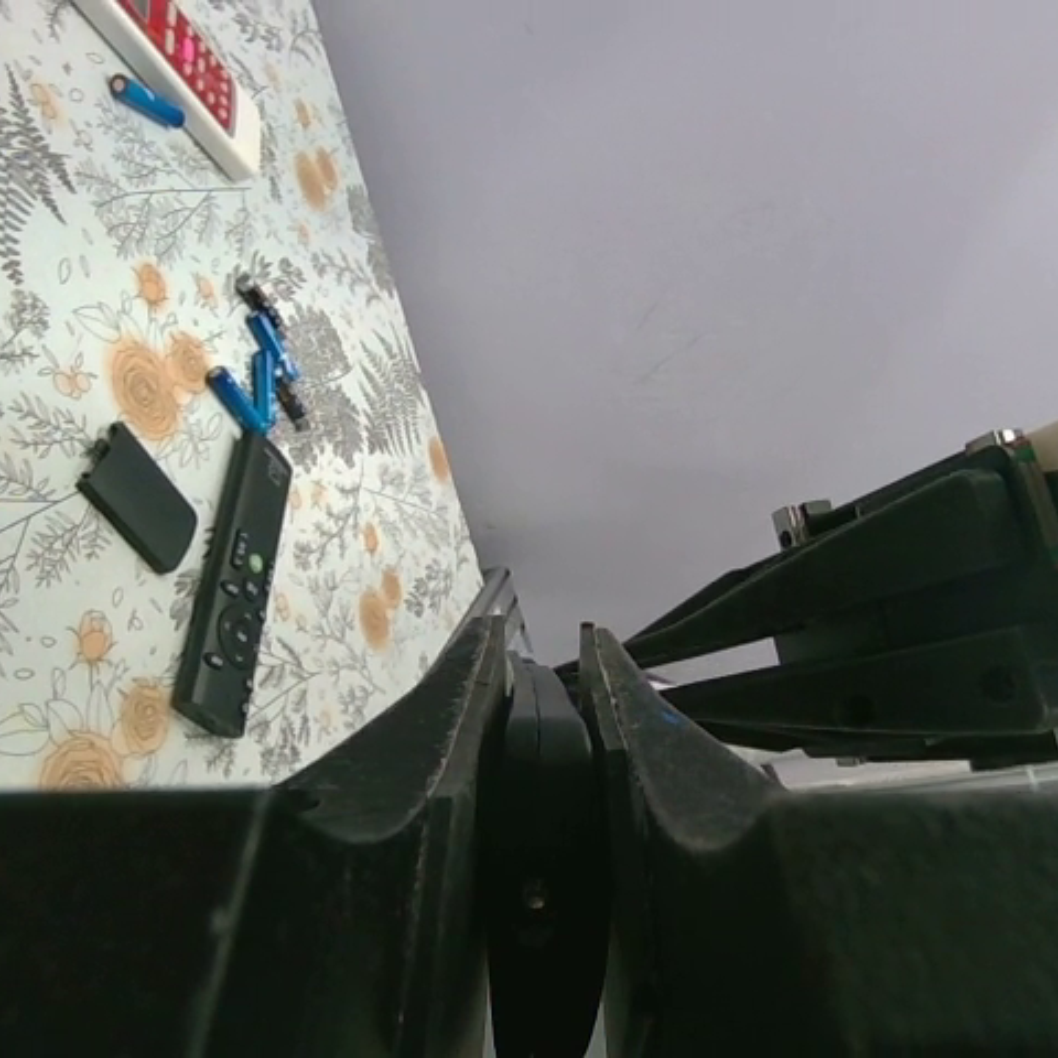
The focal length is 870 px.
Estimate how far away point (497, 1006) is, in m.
0.092
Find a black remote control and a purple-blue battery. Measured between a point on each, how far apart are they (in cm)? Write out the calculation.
Black remote control: pixel (230, 605), depth: about 38.2 cm
Purple-blue battery: pixel (126, 89), depth: about 39.6 cm
Difference in the image plane: about 24.4 cm
Depth difference = 39.6 - 38.2 = 1.4 cm
Distance = sqrt(difference in the image plane^2 + depth difference^2) = sqrt(24.4^2 + 1.4^2) = 24.4 cm
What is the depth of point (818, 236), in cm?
70.2
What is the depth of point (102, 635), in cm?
32.4
